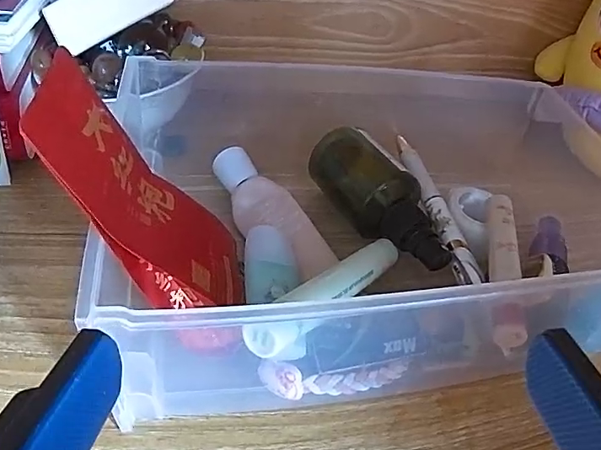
> Which direction, right or left, is a sideways-moving arm going if it passes over the red packet at <131, 195> before the pink bottle at <270, 207>?
A: left
B: right
B
> If a cursor that belongs on the pink bottle at <270, 207> sat on the red packet at <131, 195> instead, which way would it be off, left or right?
A: right
B: left
B
> If the pink bottle at <270, 207> is ranked as more distant from the camera than the red packet at <131, 195>, is that ranking correct or wrong?
A: correct
B: wrong
A
